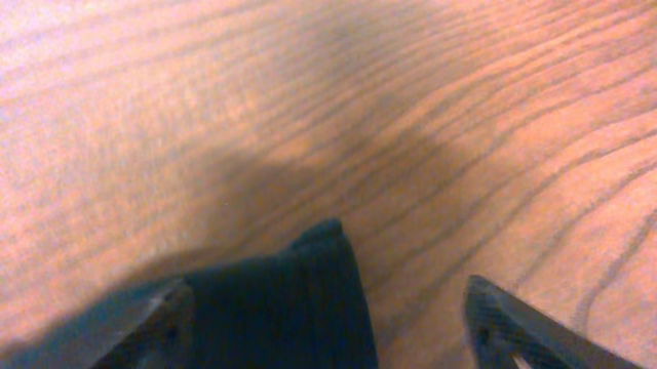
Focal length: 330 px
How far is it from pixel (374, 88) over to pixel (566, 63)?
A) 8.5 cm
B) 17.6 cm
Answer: A
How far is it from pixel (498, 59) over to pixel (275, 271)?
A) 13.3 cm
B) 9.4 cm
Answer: A
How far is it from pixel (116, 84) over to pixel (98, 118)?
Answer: 1.9 cm
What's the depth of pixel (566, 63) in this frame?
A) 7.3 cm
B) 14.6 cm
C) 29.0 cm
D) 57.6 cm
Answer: B
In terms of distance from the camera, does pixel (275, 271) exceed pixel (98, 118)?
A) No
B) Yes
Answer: A
